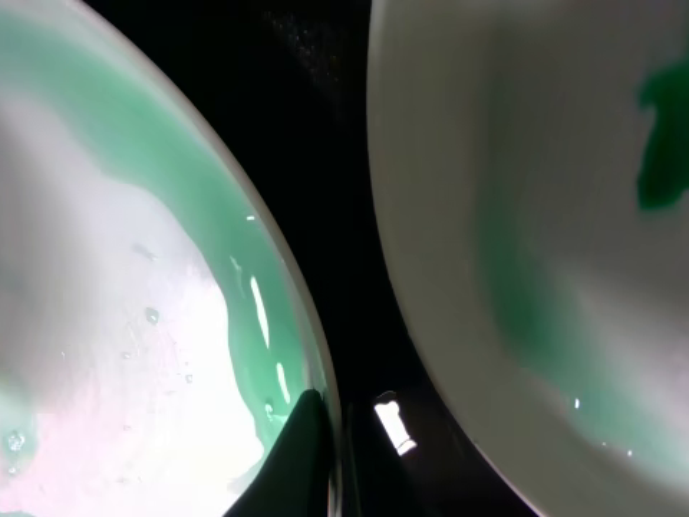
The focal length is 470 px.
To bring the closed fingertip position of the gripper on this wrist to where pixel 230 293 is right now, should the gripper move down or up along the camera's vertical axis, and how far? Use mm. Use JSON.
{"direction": "up", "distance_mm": 27}

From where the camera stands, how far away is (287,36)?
0.249ft

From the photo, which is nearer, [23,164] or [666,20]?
[666,20]

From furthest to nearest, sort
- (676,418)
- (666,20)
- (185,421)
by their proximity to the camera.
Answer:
(185,421)
(676,418)
(666,20)

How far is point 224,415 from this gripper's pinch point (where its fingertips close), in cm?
2.5

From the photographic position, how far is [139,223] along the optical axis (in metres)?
0.091

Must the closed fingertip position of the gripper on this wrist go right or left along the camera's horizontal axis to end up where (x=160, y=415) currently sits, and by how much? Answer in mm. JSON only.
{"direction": "left", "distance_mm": 39}

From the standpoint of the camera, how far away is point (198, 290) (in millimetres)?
95

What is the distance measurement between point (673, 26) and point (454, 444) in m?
0.082

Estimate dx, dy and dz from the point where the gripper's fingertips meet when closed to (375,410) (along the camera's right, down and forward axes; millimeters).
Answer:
(10, -3, 4)

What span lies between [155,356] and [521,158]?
8.4 cm

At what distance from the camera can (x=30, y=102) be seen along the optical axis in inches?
3.33

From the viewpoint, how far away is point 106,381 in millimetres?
107

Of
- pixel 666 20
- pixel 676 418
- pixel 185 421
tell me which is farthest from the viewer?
pixel 185 421

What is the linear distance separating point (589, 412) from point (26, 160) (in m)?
0.119

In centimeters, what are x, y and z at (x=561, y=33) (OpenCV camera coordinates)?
(3.1, -3.2, 6.7)

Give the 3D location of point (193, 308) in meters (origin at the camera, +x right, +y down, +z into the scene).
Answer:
(-0.032, 0.010, 0.096)

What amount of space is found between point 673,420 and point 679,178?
0.146 feet

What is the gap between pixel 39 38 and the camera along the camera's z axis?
0.078 meters

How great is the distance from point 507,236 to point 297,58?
0.045 meters

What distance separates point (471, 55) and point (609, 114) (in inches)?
0.88

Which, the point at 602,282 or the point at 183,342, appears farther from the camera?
the point at 183,342

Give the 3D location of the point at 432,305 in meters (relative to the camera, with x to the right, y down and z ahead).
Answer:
(0.015, 0.008, 0.080)

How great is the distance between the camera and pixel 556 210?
0.249 feet

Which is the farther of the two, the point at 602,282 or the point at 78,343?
the point at 78,343

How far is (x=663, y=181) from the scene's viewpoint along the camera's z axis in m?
0.072

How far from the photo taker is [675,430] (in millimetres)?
87
